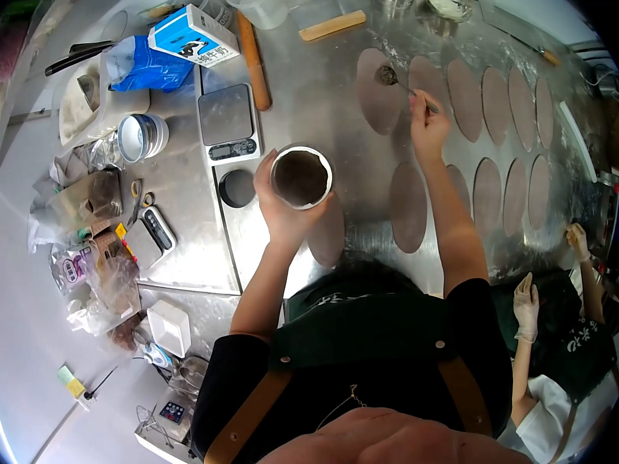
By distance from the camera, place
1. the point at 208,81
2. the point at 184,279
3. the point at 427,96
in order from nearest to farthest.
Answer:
the point at 427,96
the point at 208,81
the point at 184,279

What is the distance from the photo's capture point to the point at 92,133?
1.536 ft

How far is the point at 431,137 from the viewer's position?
0.32 m

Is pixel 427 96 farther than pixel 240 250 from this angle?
No

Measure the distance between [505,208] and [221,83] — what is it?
0.77m

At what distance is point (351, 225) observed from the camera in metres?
0.54

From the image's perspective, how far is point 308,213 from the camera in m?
0.33

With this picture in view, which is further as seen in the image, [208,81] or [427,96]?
[208,81]

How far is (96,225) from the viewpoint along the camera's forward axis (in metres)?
0.58

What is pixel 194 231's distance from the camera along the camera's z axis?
0.59 metres

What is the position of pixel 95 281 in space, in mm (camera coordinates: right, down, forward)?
(-698, 164, 531)

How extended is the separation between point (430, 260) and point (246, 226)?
0.47 metres

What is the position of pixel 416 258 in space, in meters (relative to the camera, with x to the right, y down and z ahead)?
(0.259, 0.062, 0.533)

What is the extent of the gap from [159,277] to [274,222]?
0.61m

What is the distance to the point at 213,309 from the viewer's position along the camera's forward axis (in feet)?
2.25

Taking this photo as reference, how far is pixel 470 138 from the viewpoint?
1.348 ft

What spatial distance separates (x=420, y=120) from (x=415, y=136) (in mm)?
28

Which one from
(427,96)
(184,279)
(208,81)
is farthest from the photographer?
(184,279)

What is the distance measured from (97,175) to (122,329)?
1.987 feet

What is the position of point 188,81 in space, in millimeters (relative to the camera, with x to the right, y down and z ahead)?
(-288, -375, 441)

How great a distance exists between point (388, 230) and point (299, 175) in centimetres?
26.1

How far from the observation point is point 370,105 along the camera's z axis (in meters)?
0.43
